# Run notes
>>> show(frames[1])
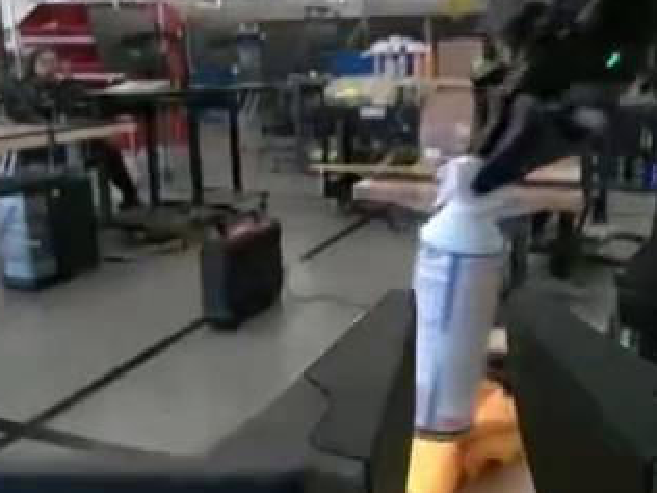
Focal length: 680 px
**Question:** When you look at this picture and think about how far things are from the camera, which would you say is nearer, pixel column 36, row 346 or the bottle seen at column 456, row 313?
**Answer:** The bottle seen at column 456, row 313

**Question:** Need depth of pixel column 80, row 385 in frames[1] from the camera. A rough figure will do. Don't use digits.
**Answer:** Two hundred sixty centimetres

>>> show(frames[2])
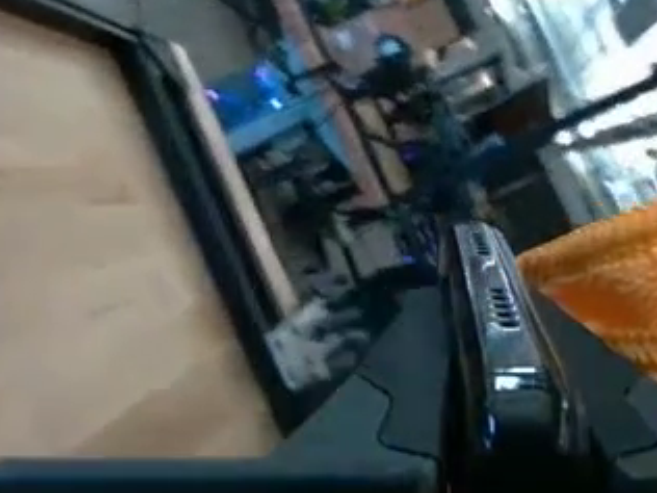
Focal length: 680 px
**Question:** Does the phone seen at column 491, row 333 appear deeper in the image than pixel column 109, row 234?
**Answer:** No

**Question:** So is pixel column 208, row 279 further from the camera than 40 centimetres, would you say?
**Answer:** Yes

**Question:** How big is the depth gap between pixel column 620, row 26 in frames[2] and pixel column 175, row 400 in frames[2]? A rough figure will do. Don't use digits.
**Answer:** Three hundred ninety-two centimetres

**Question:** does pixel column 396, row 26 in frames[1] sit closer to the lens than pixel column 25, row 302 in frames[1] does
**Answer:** No

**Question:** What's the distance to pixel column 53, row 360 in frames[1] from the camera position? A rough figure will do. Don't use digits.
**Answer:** Two hundred eighty-four centimetres

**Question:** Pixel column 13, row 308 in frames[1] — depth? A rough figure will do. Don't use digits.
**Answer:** Three hundred forty-three centimetres

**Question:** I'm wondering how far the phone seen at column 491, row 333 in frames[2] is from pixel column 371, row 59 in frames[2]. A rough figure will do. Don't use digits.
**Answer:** Two hundred twenty-six centimetres

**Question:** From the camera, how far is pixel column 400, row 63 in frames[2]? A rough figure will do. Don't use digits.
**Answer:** Two hundred seventeen centimetres

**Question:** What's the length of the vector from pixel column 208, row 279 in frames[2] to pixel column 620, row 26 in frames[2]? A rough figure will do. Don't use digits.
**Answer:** Four hundred sixty-three centimetres

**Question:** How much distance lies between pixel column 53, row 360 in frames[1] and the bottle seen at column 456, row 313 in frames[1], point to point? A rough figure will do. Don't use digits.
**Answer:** Two hundred sixty-seven centimetres

